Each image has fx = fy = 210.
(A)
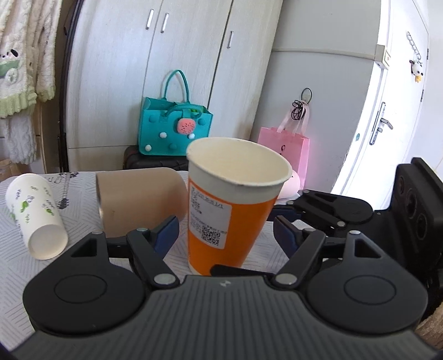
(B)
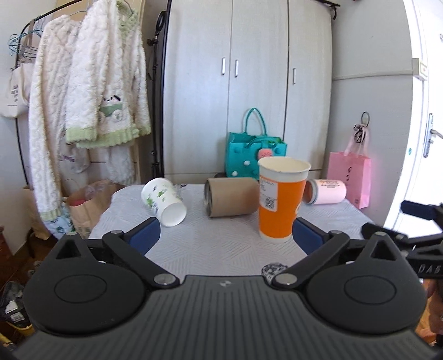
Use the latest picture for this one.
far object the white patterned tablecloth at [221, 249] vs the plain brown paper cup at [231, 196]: The plain brown paper cup.
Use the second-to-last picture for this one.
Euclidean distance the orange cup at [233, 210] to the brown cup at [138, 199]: 11cm.
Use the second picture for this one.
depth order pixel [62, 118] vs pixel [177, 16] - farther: Pixel [177, 16].
